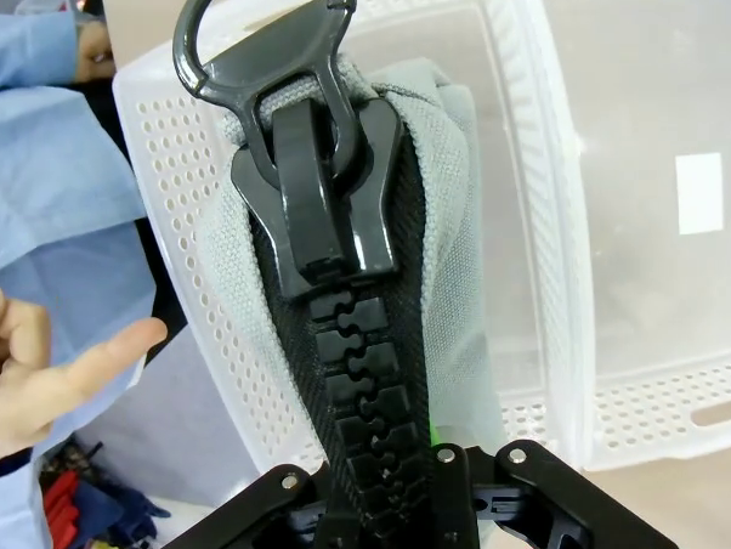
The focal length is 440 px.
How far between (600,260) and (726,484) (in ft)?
0.966

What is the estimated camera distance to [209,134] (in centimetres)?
26.7

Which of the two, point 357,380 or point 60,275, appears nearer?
point 357,380

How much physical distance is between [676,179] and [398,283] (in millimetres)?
238

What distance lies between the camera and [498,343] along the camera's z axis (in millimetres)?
286

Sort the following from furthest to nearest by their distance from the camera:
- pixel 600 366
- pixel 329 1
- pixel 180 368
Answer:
pixel 180 368 > pixel 600 366 > pixel 329 1

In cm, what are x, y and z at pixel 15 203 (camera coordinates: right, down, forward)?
(-25.5, -5.3, 24.6)

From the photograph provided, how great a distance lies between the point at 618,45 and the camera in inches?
7.90

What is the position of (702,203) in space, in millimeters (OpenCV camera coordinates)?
(213, -46, 219)

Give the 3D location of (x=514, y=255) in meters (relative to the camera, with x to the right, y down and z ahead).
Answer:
(0.092, -0.012, 0.263)

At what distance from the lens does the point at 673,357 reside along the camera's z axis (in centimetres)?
25.7

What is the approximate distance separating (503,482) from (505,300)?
18.9 centimetres

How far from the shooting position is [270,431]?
29.7cm

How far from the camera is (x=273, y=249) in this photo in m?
0.083

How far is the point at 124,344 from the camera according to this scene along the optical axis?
168 mm

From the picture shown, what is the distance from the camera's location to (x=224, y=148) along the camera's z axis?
27.7 centimetres

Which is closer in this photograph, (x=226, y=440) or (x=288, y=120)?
(x=288, y=120)

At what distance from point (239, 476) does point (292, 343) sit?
202.3 cm

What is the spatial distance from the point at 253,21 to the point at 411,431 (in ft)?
0.650

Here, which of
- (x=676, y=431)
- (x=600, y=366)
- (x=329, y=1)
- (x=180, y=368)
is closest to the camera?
(x=329, y=1)

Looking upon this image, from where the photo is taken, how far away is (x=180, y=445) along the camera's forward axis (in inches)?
72.10

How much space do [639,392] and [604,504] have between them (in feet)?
0.716

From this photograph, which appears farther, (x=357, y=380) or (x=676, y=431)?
(x=676, y=431)
